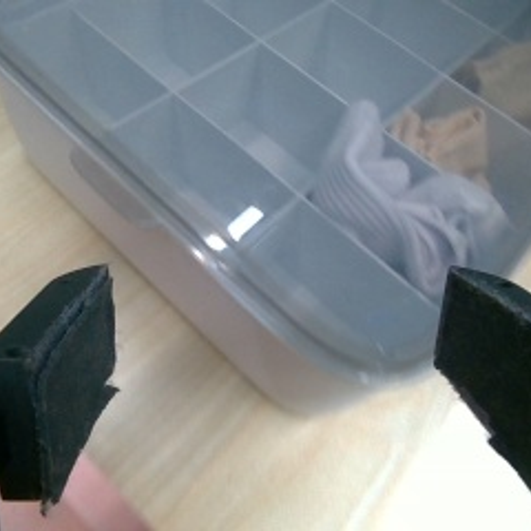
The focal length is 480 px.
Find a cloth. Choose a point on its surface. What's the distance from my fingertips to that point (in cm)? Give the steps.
Where the fingertips would meet: pixel (275, 297), depth ≈ 11.4 cm
Cloth: pixel (428, 224), depth ≈ 19.6 cm
Ahead = object depth − fingertip depth = 19.6 − 11.4 = 8.2 cm
Right of the fingertips ≈ 7.0 cm
Down from the fingertips ≈ -2.4 cm
Distance = √(ahead² + right² + down²) = √(8.2² + 7.0² + (-2.4)²) = 11.0 cm
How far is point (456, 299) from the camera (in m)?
0.09
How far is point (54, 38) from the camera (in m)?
0.24
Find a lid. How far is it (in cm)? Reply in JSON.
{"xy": [352, 140], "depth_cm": 19.6}
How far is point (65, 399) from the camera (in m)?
0.07
